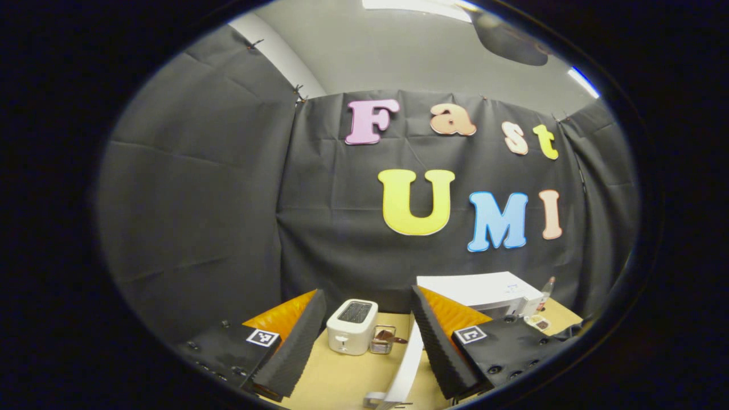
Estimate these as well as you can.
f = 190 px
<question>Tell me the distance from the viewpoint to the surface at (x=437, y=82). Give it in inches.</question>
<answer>64.1 inches</answer>
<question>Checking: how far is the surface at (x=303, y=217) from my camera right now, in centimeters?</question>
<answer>82.2 centimeters</answer>
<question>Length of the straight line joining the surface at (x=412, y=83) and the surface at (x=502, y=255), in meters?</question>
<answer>2.360 meters</answer>
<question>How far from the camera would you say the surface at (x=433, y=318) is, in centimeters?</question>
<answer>9.2 centimeters</answer>
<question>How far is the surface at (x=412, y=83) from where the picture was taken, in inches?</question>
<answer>69.4 inches</answer>
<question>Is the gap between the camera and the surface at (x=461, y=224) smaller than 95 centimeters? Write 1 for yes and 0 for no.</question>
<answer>1</answer>
